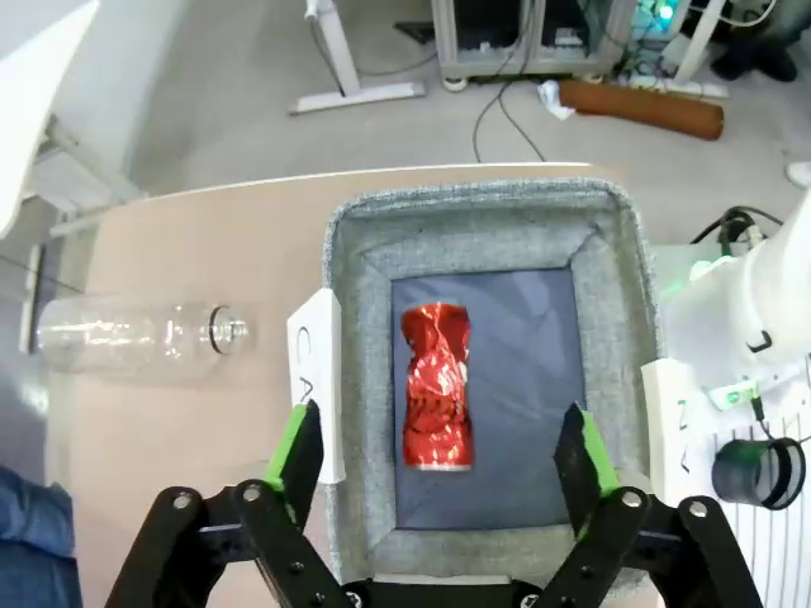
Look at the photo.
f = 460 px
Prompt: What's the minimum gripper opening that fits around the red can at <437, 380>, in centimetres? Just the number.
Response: 4.3

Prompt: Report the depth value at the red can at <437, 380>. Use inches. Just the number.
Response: 12.9

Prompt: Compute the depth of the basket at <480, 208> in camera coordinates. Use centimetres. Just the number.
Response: 33.3

